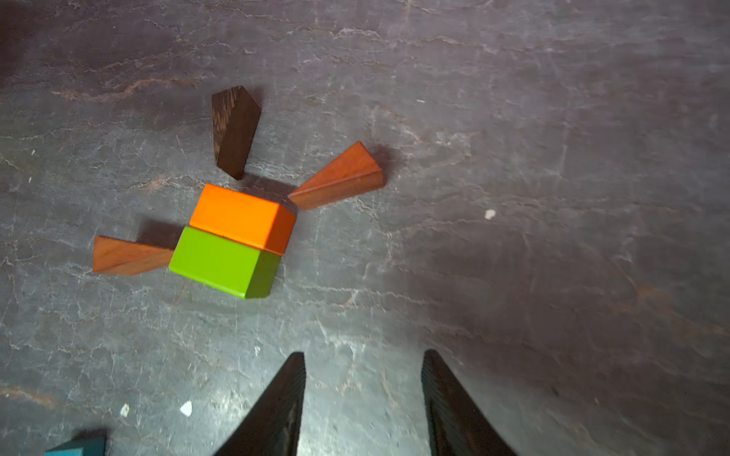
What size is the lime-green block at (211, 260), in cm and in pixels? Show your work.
Real size ≈ 6.7 cm
Opposite edges: (175, 249), (272, 280)
Apparent size = sqrt((272 - 175)^2 + (280 - 249)^2) = 102 px
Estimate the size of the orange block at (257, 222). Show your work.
Real size ≈ 6.5 cm
Opposite edges: (198, 203), (290, 233)
Apparent size = sqrt((290 - 198)^2 + (233 - 203)^2) = 97 px
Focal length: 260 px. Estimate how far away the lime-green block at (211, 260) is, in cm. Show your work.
Depth = focal length * real size / apparent size = 260 * 6.7 / 102 = 17.1 cm
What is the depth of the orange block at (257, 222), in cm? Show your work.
Depth = focal length * real size / apparent size = 260 * 6.5 / 97 = 17.4 cm
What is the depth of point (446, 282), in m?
0.170
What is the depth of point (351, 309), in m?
0.175
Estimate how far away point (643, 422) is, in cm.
13.8
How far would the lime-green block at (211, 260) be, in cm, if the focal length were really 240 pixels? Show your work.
Depth = focal length * real size / apparent size = 240 * 6.7 / 102 = 15.8 cm
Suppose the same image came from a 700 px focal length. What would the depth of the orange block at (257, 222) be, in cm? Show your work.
Depth = focal length * real size / apparent size = 700 * 6.5 / 97 = 46.9 cm
